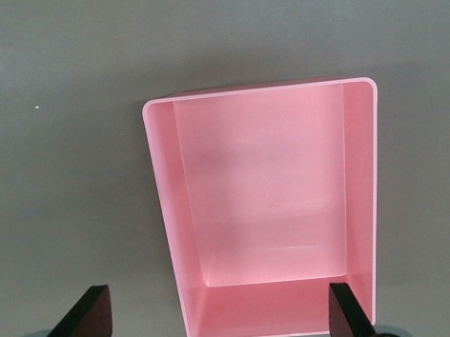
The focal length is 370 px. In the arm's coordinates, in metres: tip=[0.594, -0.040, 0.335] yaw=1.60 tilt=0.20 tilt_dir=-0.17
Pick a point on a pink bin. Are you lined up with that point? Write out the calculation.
Pink bin: at (270, 202)
Spot straight below the gripper: (243, 123)
Offset right in the picture ≈ 0.037 m
Offset up in the picture ≈ -0.114 m
Picture right, in the arm's axes = (cos(yaw), sin(yaw)) = (cos(1.60), sin(1.60)) = (-0.029, 1.000)
Picture up, in the arm's axes = (-sin(yaw), cos(yaw)) = (-1.000, -0.029)
Move = offset right × picture right + offset up × picture up = 0.037 × (-0.029, 1.000) + (-0.114) × (-1.000, -0.029) = (0.113, 0.040) m
New position = tip + move = (0.594, -0.040) + (0.113, 0.040) = (0.707, 0.000) m
Length of the move = √(0.113² + 0.040²) = 0.120 m
Lined up (within 0.02 m)? 0.120 ≥ 0.02, so no
